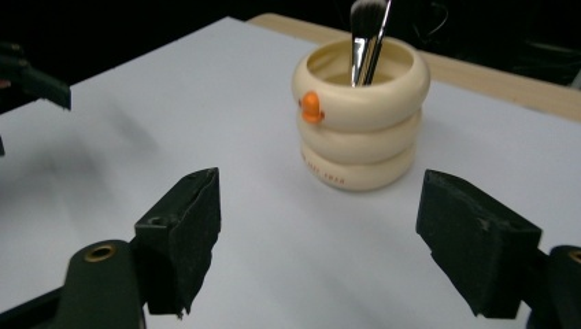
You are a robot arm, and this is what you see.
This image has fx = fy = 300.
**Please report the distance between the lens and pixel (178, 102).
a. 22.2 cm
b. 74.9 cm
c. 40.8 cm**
c

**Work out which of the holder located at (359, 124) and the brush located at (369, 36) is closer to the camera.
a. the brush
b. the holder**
b

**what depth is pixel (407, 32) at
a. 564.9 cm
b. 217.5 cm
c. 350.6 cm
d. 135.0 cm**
d

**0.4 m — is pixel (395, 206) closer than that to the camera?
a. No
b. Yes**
b

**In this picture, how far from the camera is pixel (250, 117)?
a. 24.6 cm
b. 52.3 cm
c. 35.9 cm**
c

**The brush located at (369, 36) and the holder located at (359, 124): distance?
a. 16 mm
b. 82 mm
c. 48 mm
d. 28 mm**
b

